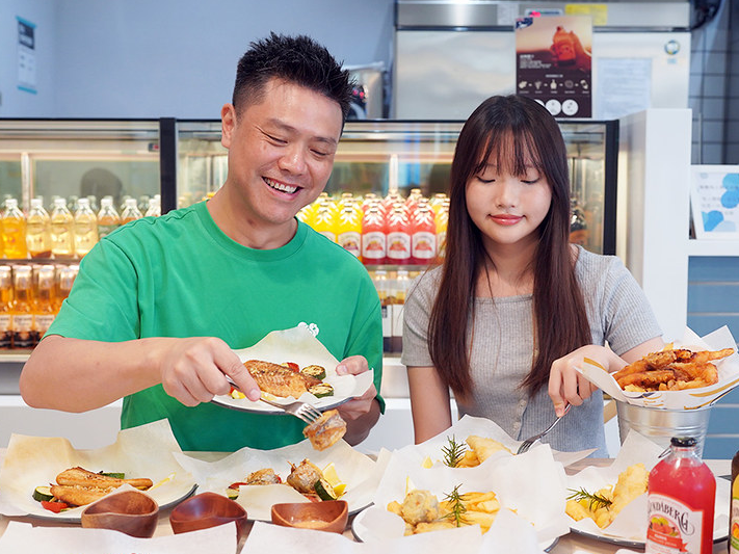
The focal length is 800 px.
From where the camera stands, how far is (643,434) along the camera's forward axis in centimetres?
171

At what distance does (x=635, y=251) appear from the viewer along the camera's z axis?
3.15m

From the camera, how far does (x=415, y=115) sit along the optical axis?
5181 millimetres

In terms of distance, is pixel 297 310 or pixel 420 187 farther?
pixel 420 187

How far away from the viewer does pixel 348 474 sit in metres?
1.65

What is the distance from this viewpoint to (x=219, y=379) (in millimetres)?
1428

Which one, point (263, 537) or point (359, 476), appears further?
point (359, 476)

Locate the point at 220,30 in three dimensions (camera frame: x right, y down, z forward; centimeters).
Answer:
(-104, -173, 566)

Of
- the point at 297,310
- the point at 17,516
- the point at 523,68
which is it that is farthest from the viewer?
the point at 523,68

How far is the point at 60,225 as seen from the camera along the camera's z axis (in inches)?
131

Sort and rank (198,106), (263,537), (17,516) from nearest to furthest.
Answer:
(263,537), (17,516), (198,106)

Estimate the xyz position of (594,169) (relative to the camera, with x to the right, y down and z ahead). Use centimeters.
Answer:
(91, -44, 322)

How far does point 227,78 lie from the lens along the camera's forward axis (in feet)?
18.7

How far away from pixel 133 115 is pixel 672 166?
394 centimetres

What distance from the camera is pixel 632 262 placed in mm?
3182

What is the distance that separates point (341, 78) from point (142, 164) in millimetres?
1689

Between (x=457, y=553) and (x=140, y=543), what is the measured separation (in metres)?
0.49

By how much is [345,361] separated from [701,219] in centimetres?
214

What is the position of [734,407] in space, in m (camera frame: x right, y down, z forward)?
(1.57, 0.56, 3.39)

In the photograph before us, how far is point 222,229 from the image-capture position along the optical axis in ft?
6.78

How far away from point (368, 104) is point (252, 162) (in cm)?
329

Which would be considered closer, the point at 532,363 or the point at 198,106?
the point at 532,363

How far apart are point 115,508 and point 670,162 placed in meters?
2.42
